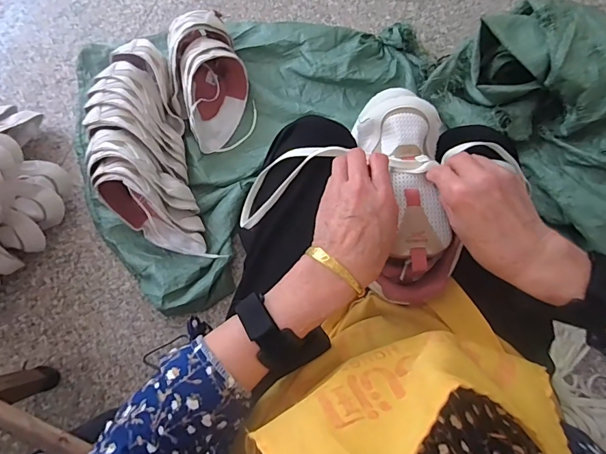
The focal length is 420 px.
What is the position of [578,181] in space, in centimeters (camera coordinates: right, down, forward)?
(55.3, -9.2, 81.1)

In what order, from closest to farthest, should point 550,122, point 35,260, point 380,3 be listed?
point 550,122 → point 35,260 → point 380,3

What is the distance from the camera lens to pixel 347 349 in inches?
16.53

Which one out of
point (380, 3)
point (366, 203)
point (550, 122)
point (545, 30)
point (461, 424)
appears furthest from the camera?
point (380, 3)

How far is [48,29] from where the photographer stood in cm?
108.6

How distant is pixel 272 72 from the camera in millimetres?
1013

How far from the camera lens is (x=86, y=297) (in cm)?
92.9

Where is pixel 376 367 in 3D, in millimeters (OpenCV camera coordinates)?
(62, 116, 359)

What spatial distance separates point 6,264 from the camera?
0.880 m

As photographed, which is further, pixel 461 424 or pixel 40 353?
pixel 40 353

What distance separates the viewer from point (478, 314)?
1.468ft

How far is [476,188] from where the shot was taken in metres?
0.349

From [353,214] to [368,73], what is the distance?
705mm

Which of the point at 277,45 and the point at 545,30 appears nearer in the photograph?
the point at 545,30

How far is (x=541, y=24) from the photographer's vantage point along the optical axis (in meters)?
0.757

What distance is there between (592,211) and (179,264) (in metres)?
0.824

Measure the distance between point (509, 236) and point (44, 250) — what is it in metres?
0.956

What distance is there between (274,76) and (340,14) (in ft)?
0.862

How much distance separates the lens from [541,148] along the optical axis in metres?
0.863

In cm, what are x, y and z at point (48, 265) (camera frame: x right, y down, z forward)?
(-55.6, 8.1, 94.8)

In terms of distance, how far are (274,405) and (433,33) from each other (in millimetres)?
995

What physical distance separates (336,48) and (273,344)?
0.861 meters

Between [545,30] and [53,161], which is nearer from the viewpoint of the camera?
[545,30]
